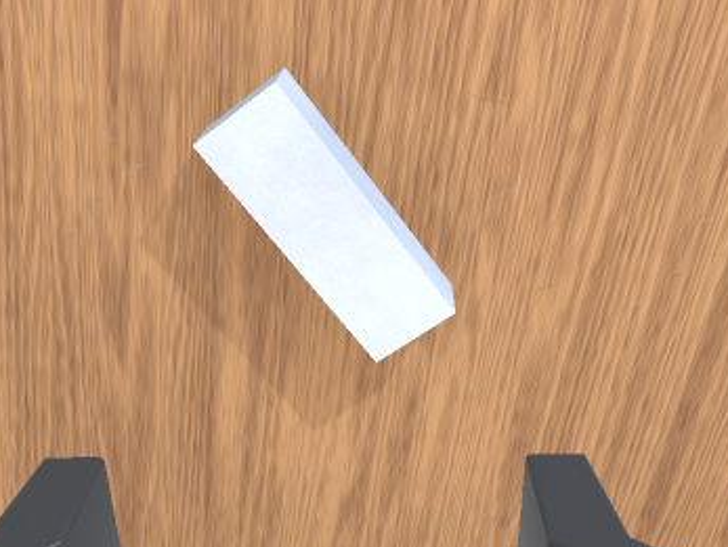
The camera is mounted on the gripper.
Prompt: Quick one: depth of the spot at (x=301, y=286)? Answer in a sentence.
Response: It's about 26 cm away.

Prompt: Quick one: depth of the block at (x=326, y=216)? Answer in a sentence.
Response: It's about 23 cm away.

Prompt: Quick one: depth of the spot at (x=450, y=449)? Answer in a sentence.
Response: It's about 29 cm away.

Prompt: Quick one: depth of the spot at (x=53, y=195)? Answer in a sentence.
Response: It's about 25 cm away.

Prompt: Quick one: depth of the spot at (x=714, y=535)? Answer in a sentence.
Response: It's about 30 cm away.

